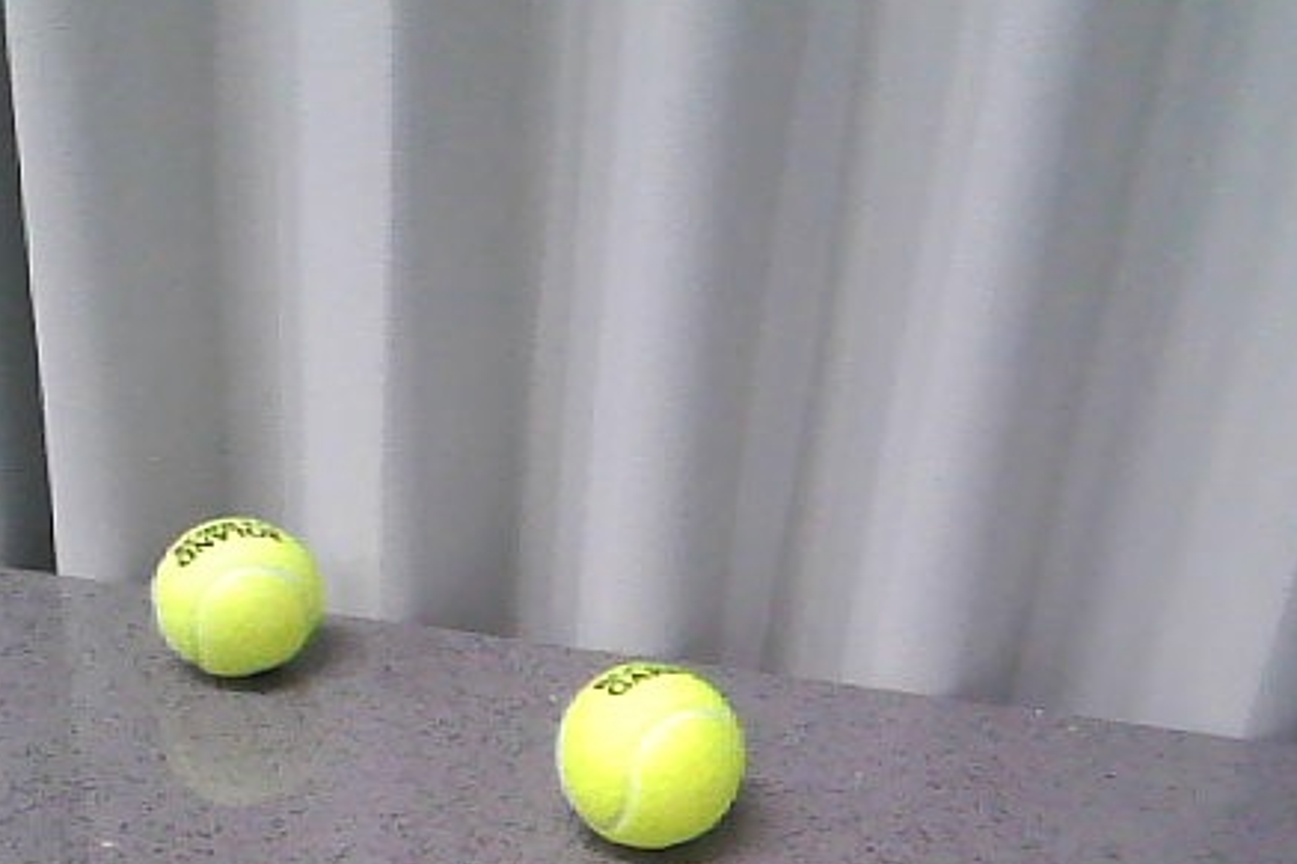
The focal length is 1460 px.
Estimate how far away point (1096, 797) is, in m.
0.592
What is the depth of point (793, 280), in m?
0.635
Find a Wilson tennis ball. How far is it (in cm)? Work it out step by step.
Location: (232, 589)
Edge pixels: (152, 596), (322, 596)
Size in the image = 322 - 152 = 170 px
Real size ≈ 6.8 cm
Distance from the camera = focal length · real size / size in the image = 1460 · 6.8 / 170 = 58.4 cm
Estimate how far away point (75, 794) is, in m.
0.539
